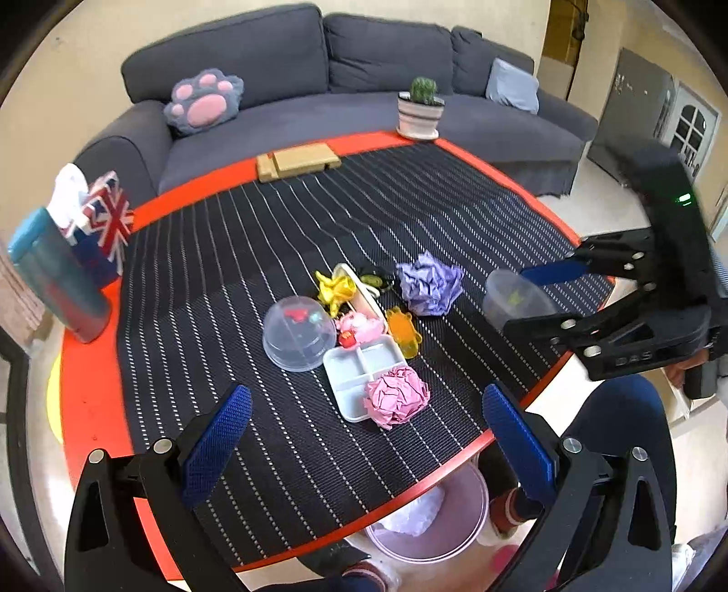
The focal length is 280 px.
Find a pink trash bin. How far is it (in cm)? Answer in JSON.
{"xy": [458, 523], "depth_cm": 38.9}
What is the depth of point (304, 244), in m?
0.286
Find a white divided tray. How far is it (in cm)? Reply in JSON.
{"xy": [350, 369], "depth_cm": 19.9}
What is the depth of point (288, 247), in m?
0.284
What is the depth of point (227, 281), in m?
0.251
